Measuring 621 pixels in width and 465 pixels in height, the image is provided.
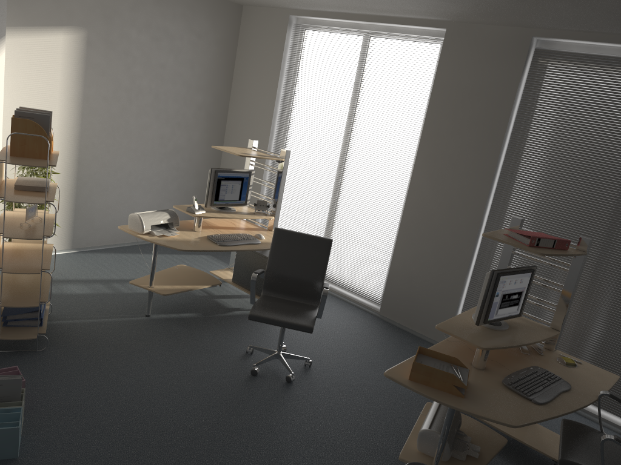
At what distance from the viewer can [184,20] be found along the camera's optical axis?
19.9 ft

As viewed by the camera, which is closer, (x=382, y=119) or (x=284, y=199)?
(x=382, y=119)

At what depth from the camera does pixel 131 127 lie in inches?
235

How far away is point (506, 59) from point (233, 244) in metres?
2.86

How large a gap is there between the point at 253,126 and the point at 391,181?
2068mm

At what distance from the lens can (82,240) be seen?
5.95 m

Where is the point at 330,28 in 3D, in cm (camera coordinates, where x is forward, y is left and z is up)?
(600, -23, 228)

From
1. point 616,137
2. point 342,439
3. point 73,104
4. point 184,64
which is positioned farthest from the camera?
point 184,64

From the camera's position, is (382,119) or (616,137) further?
(382,119)

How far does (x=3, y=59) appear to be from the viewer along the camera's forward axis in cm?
401

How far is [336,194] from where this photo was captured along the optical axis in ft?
19.7

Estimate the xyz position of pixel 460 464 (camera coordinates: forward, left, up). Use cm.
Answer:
(309, -86, -133)

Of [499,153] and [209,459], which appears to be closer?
[209,459]

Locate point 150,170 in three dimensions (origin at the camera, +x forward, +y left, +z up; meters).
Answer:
(6.33, 1.88, 0.73)

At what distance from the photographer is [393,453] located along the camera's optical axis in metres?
3.52

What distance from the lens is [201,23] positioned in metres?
6.24

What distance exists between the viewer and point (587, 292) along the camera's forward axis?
4.45 metres

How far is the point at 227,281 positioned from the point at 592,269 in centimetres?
336

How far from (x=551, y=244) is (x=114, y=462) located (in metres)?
2.94

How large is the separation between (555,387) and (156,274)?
342 cm

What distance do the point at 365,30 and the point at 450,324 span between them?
11.6 ft

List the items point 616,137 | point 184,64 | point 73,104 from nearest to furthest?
point 616,137 → point 73,104 → point 184,64

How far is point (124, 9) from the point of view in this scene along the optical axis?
18.0ft
